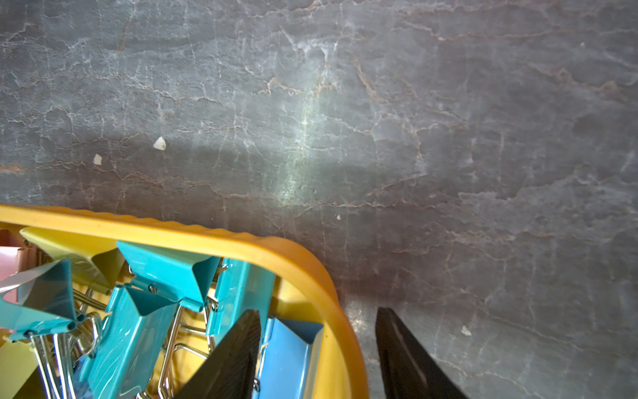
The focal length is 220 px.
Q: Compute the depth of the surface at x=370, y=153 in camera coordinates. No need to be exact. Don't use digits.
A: Fourteen centimetres
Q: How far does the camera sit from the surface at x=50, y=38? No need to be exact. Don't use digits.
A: Sixteen centimetres
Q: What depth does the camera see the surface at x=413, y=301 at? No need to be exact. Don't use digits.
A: Fourteen centimetres
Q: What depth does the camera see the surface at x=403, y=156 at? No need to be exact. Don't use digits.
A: Fourteen centimetres
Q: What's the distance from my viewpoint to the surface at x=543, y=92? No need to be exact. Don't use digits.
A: Thirteen centimetres
